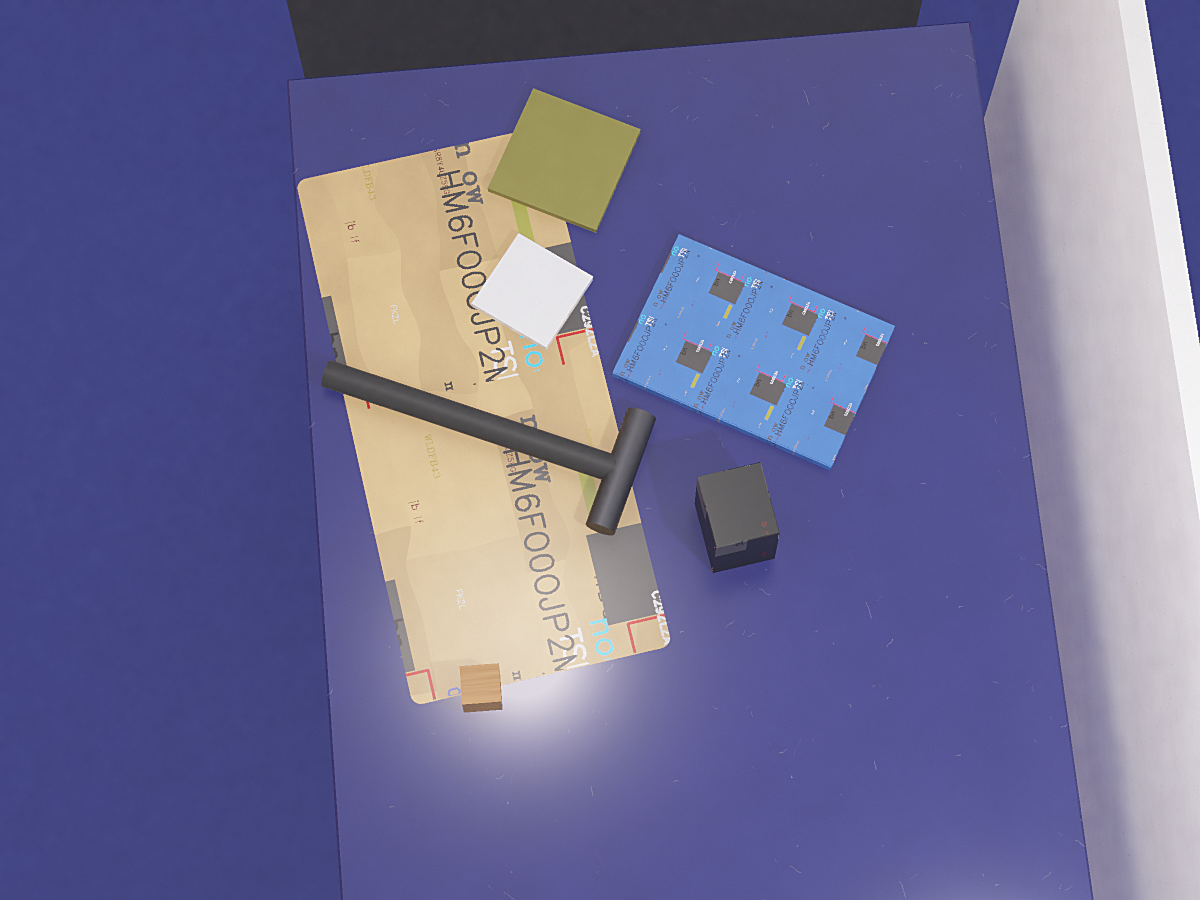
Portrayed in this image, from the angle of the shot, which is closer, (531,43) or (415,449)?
(415,449)

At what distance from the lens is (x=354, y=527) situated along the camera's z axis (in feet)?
8.43

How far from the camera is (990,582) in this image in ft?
8.38

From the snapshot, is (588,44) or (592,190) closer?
(592,190)

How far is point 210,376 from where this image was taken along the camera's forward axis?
3.49 meters

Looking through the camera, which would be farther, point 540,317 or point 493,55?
point 493,55

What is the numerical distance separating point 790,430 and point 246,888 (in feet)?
3.46

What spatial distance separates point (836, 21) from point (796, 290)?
571 mm

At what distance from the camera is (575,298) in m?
2.62

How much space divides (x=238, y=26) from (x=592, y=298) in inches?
45.38

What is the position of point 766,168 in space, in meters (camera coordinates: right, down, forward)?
(0.150, -0.253, 2.666)

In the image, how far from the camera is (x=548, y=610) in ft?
8.36

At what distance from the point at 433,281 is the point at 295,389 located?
883 millimetres

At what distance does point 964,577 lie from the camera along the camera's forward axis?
255.4 centimetres

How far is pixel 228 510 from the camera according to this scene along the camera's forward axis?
3.45 m

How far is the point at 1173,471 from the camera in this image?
2.23 metres

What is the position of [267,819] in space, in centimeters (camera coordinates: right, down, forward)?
(-37.4, 41.6, 334.0)

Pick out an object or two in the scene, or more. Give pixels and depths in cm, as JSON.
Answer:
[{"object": "tile", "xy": [564, 160], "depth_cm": 266.0}, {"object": "block", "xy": [481, 687], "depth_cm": 249.3}]
